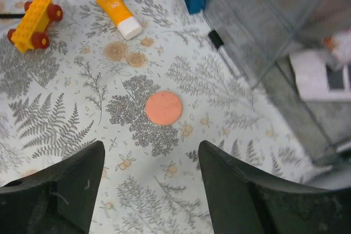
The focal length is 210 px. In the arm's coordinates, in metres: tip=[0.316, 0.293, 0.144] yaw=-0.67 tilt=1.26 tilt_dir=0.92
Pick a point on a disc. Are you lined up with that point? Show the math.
Disc: at (164, 107)
Going straight down, the gripper lands at: (159, 173)
Gap right in the picture ≈ 0.009 m
Gap up in the picture ≈ 0.089 m
Picture right, in the arm's axes = (cos(yaw), sin(yaw)) = (cos(-0.67), sin(-0.67)) = (0.784, -0.621)
Picture up, in the arm's axes = (-sin(yaw), cos(yaw)) = (0.621, 0.784)
Move = gap right * picture right + gap up * picture up = 0.009 * (0.784, -0.621) + 0.089 * (0.621, 0.784) = (0.062, 0.064) m
New position = tip + move = (0.316, 0.293) + (0.062, 0.064) = (0.378, 0.357) m
Distance to move = sqrt(0.062^2 + 0.064^2) = 0.089 m
Lined up (within 0.02 m)? 0.089 >= 0.02, so no
